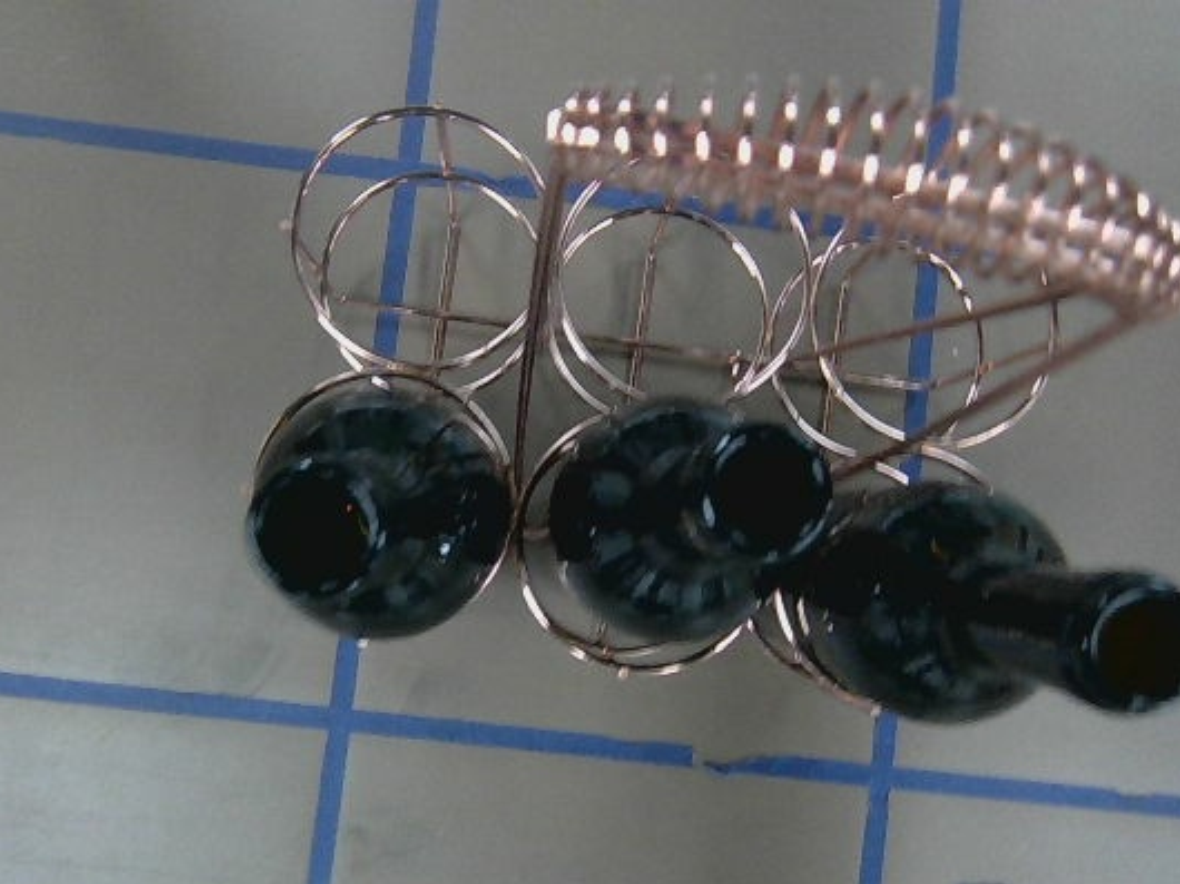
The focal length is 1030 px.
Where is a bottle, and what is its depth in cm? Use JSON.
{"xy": [379, 511], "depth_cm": 19.3}
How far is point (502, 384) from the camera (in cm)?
44.8
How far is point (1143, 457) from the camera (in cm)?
46.1
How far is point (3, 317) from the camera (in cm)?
44.0
